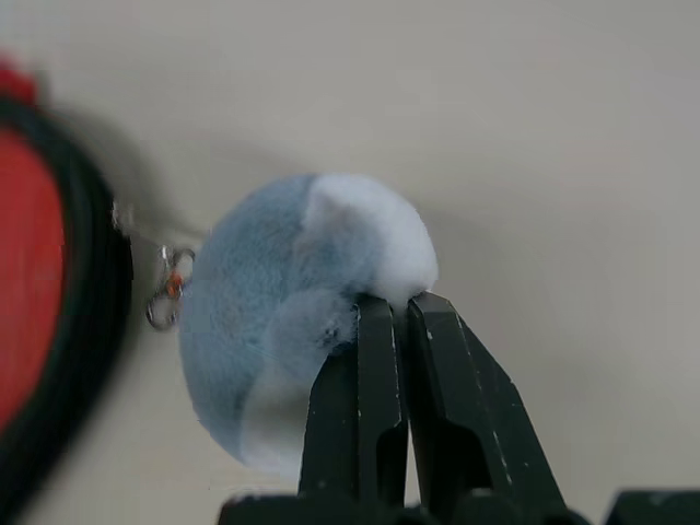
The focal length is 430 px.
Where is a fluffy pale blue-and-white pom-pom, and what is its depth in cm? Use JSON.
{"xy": [295, 317], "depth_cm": 8.6}
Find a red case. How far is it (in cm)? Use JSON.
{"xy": [33, 306], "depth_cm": 15.2}
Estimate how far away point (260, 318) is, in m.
0.089
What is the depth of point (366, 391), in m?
0.063
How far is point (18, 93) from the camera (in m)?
0.183
